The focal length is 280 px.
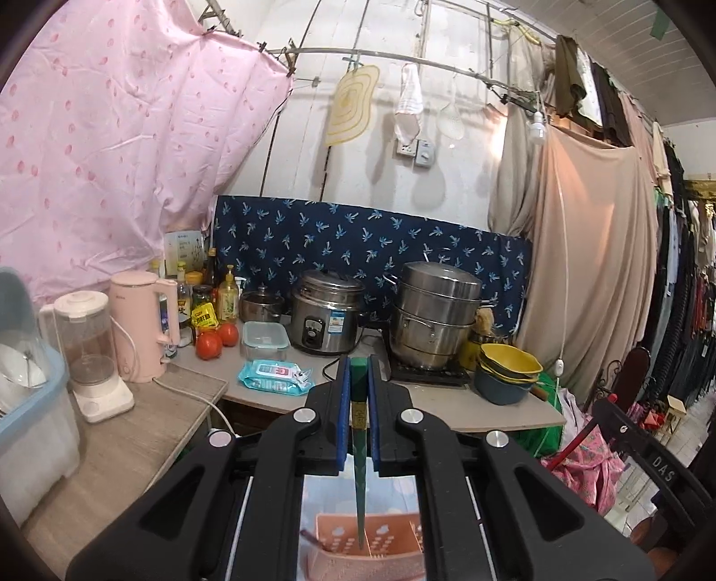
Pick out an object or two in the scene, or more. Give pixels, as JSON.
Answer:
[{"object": "pink utensil basket", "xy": [389, 554]}, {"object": "green chopstick", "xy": [359, 461]}]

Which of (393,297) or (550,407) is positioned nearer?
(550,407)

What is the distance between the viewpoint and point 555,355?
110.2 centimetres

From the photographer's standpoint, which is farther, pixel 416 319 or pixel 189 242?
pixel 189 242

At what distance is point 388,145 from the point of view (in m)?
1.146

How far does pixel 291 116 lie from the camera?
3.610 ft

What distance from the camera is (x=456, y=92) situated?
1077mm

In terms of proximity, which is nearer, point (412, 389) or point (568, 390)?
point (412, 389)

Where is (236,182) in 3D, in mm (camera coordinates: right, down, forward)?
(-582, -516, 1150)

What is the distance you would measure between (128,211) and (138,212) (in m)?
0.057

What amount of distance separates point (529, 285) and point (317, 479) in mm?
1119

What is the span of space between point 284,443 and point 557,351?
4.836ft

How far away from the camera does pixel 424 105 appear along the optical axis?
109.9 cm

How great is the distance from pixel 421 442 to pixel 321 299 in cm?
83.5

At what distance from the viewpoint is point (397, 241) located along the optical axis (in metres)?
1.118

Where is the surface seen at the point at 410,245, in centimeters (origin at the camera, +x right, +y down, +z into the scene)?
(21.4, -18.6, 112.2)

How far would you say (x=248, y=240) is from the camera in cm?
112.9

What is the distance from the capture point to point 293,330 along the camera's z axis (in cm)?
92.5
